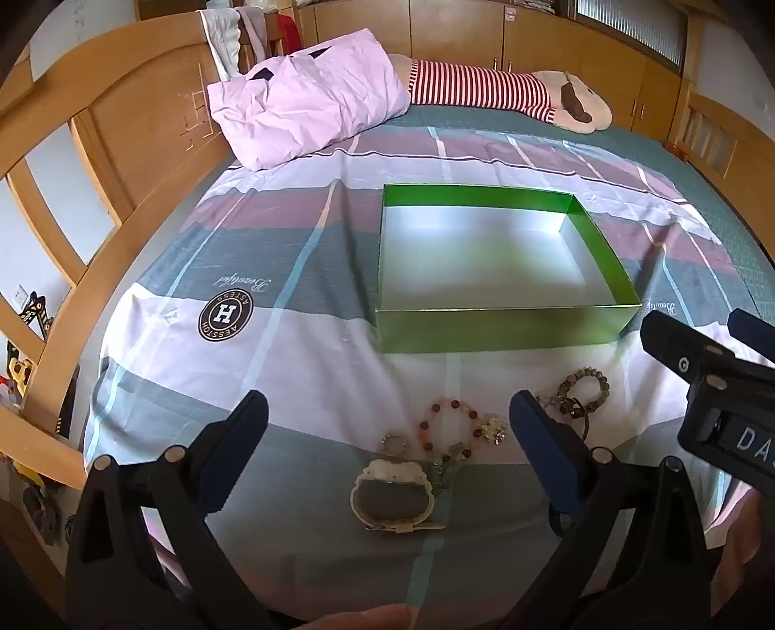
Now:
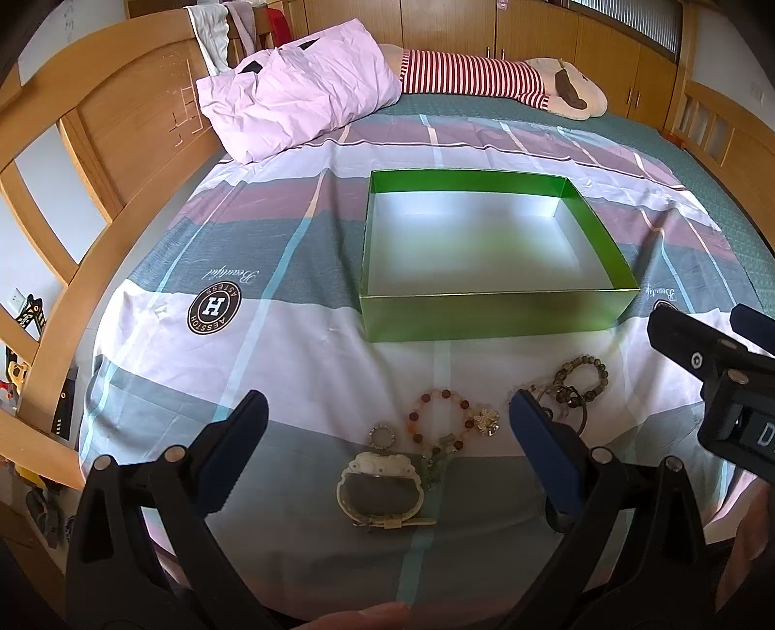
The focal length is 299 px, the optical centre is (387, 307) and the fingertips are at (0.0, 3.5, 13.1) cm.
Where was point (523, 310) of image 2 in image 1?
[530, 324]
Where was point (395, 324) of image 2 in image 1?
[407, 336]
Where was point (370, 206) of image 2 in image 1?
[384, 219]
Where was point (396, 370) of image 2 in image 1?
[408, 381]
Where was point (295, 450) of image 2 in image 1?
[310, 457]
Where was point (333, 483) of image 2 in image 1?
[347, 489]
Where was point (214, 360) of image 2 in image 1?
[227, 366]
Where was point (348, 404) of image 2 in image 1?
[362, 413]
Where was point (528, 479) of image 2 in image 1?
[533, 486]
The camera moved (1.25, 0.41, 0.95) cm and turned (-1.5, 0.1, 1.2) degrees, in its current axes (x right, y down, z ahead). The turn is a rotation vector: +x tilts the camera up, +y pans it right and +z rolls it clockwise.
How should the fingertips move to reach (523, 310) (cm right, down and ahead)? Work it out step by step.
Same point in image 1: (530, 324)
Lens distortion: small
Without the rotation = (530, 324) rotated by (1.5, -0.1, -1.2) degrees = (529, 313)
Disparity in x = 529 - 523 = 6 px, too small to triangulate
Depth by eye ≈ 24.1 cm
Right of the camera ≈ 11.9 cm
Down from the camera ≈ 0.2 cm
From the fingertips = (right, down, depth) - fingertips = (11.9, 0.2, 24.1) - (0.0, 3.5, 13.1) = (11.9, -3.3, 11.0) cm
Would the fingertips close on that exact spot? no
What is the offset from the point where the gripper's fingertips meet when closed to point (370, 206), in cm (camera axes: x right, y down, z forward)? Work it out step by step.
Same point in image 1: (384, 219)
Lens distortion: small
Without the rotation = (384, 219) rotated by (1.5, -0.1, -1.2) degrees = (382, 211)
Disparity in x = 382 - 370 = 12 px
Pixels from centre = 382 - 387 = -5 px
Depth = (focal length × move right - pixels from centre × move ahead) / disparity = (299 × 1.25 - (-5) × 0.95) / 12 = (373.75 - (-4.75)) / 12 = 378.5 / 12 = 31.5 cm
Right of the camera ≈ -1.8 cm
Down from the camera ≈ -11.2 cm
From the fingertips = (right, down, depth) - fingertips = (-1.8, -11.2, 31.5) - (0.0, 3.5, 13.1) = (-1.8, -14.7, 18.4) cm
Would the fingertips close on that exact spot? no
